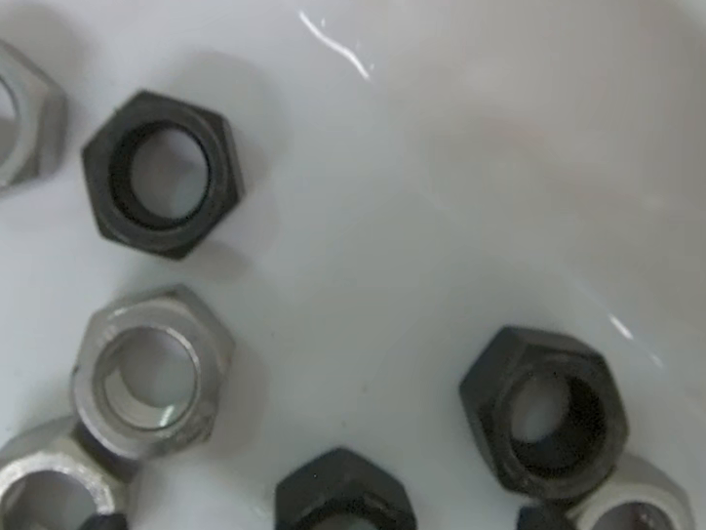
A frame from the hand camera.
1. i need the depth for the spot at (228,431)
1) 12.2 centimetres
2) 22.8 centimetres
1
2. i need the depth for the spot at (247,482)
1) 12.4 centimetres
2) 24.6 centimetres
1
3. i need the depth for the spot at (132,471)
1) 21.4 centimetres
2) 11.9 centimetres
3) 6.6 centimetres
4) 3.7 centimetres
2
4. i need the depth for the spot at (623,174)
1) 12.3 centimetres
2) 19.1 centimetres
1
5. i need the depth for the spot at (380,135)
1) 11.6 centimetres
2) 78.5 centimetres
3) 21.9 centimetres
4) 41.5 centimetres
1
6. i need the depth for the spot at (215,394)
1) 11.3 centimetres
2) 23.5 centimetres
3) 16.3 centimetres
1
